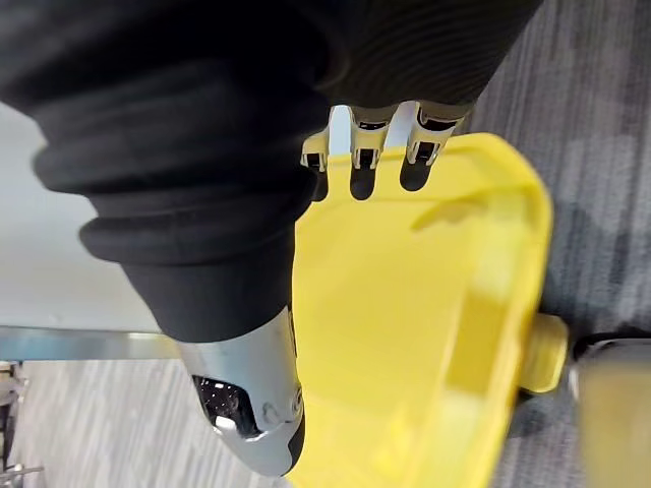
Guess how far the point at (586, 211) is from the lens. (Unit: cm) 47.8 cm or so.
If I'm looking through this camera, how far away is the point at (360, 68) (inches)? 2.9 in.
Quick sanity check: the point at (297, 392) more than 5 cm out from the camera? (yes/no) Yes
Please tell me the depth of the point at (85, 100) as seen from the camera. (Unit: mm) Its depth is about 42 mm.
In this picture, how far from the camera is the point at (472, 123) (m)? 0.628 m or so.
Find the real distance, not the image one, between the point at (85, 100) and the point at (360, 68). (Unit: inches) About 2.3 in apart.
